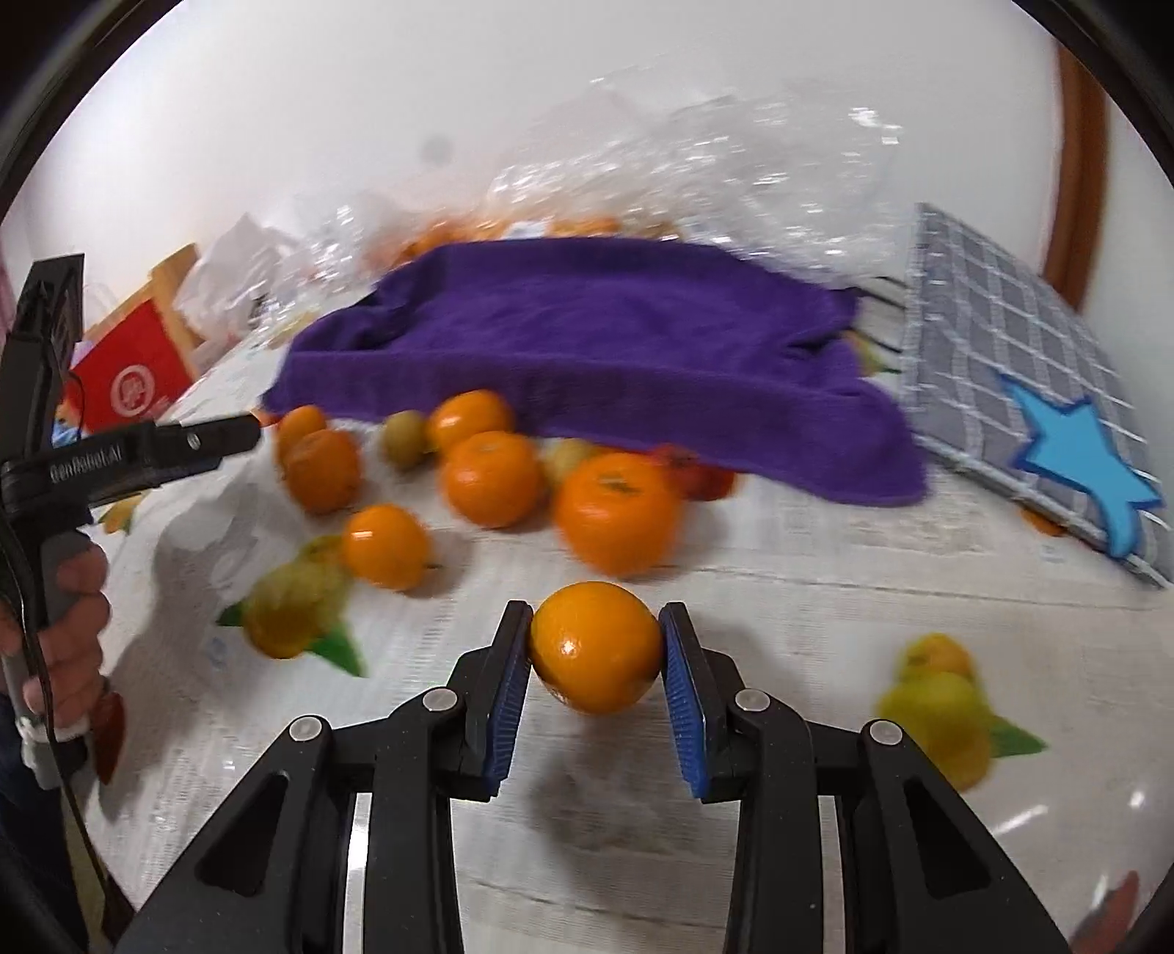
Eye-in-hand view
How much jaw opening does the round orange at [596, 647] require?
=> ~3.0 centimeters.
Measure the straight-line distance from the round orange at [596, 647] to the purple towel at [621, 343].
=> ~20.7 centimeters.
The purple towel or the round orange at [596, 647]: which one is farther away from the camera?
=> The purple towel.
